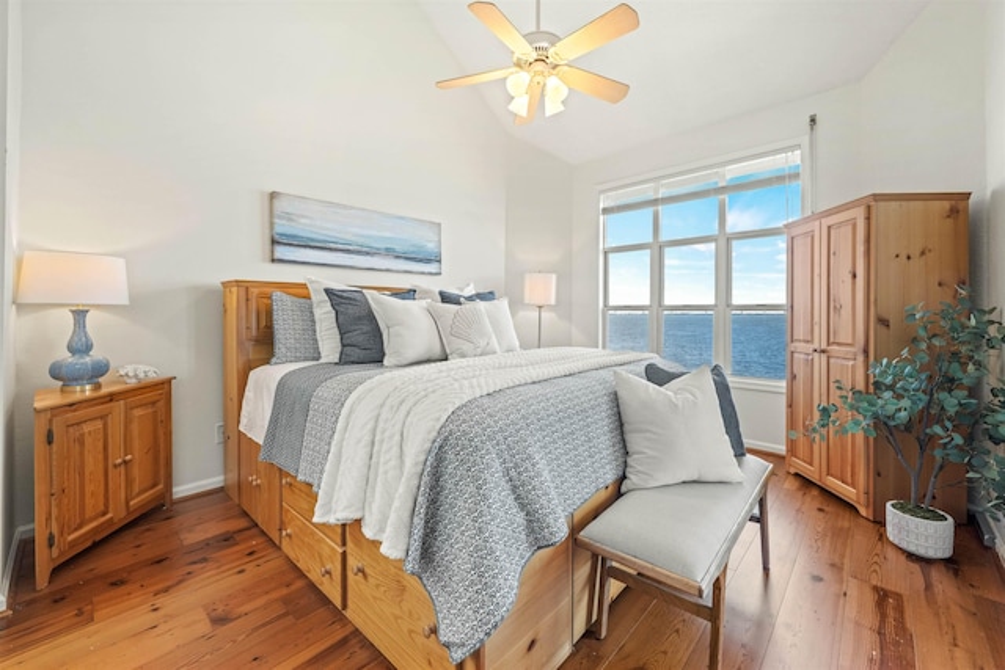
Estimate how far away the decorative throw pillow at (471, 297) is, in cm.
284.6
